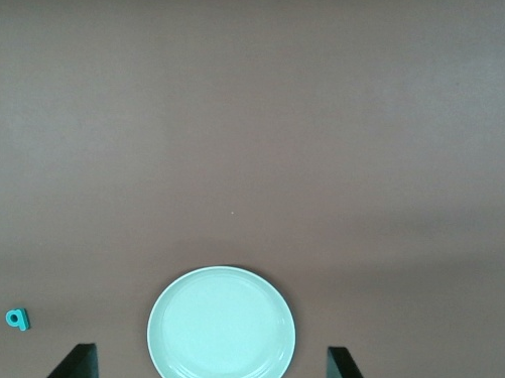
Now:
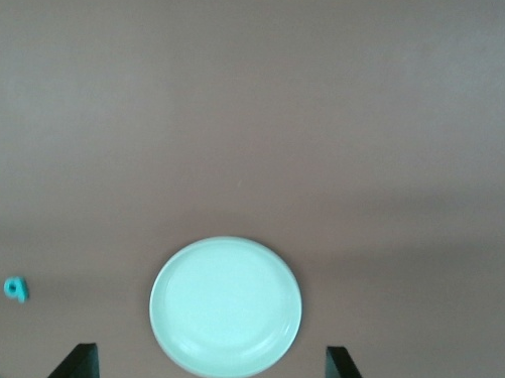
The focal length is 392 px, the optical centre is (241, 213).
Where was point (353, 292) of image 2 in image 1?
[345, 317]
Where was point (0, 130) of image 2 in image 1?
[4, 167]
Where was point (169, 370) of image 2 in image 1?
out of view
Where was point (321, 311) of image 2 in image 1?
[314, 336]
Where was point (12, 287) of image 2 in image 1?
[14, 317]
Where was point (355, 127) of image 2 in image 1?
[341, 158]
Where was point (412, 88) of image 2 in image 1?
[394, 120]
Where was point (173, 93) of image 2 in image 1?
[168, 129]
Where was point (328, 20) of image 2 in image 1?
[311, 59]
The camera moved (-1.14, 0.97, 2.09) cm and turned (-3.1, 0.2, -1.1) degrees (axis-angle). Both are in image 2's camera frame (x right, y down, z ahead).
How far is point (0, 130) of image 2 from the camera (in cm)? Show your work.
In image 1: (4, 167)
Lens distortion: small
Without the rotation = (4, 167) rotated by (3.1, -0.2, 1.1) degrees = (1, 141)
Parallax in y = 141 − 130 = 11 px
Pixels from centre = 141 − 213 = -72 px
Depth = (focal length × move down − pixels from centre × move ahead) ÷ parallax = (392 × 0.97 − (-72) × 2.09) ÷ 11 = (380.24 − (-150.48)) ÷ 11 = 530.72 ÷ 11 = 48.2 cm
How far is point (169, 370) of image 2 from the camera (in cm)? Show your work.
In image 1: out of view, so can't triangulate
Estimated depth ≈ 55.7 cm
